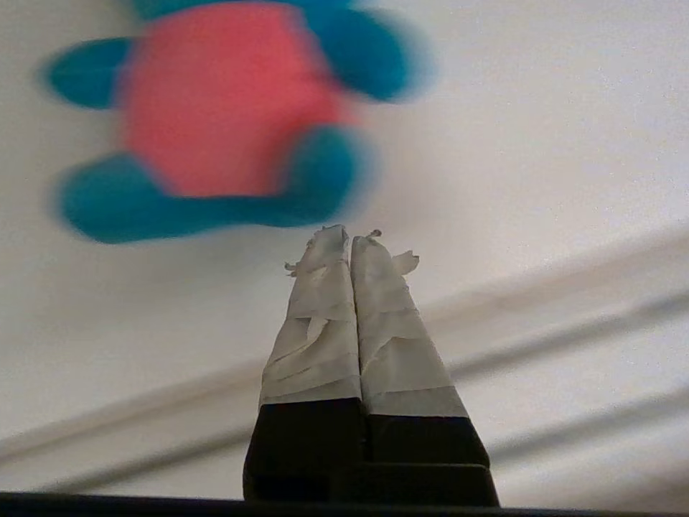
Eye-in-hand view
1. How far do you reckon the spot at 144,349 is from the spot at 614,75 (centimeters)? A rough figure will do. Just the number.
25
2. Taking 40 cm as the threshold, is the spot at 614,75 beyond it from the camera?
nope
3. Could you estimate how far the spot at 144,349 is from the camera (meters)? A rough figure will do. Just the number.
0.21
